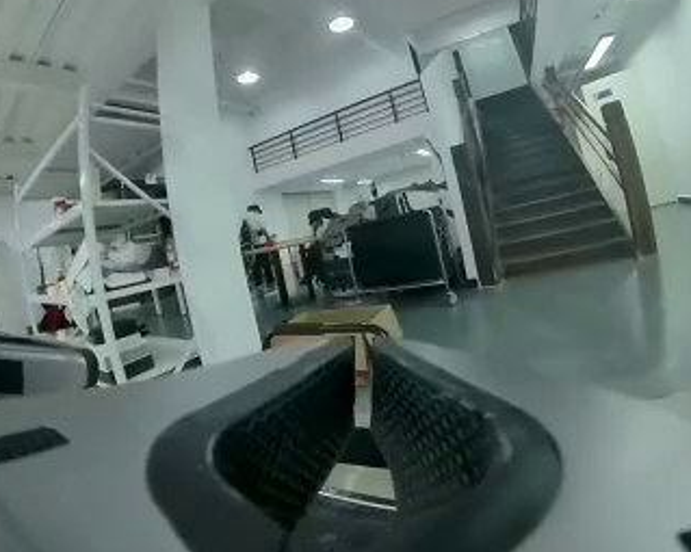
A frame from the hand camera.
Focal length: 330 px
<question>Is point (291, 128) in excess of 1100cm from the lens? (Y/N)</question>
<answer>N</answer>
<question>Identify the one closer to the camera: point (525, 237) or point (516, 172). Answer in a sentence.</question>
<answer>Looking at point (525, 237) and point (516, 172), the camera sits closer to point (525, 237).</answer>
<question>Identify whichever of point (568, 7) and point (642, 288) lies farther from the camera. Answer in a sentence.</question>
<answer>For point (568, 7) versus point (642, 288), the deeper object is point (568, 7).</answer>
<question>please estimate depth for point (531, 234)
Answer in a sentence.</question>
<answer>Point (531, 234) lies at roughly 294cm from the camera.</answer>
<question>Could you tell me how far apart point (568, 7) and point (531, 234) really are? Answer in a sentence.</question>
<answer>The distance of point (568, 7) from point (531, 234) is about 246cm.</answer>
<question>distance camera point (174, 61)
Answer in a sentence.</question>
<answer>From the lens, point (174, 61) is about 143cm away.</answer>
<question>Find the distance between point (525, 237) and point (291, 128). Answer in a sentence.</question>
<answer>The real-world distance between point (525, 237) and point (291, 128) is approximately 696cm.</answer>
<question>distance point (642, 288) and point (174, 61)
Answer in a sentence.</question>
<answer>The estimated distance from point (174, 61) to point (642, 288) is 314cm.</answer>
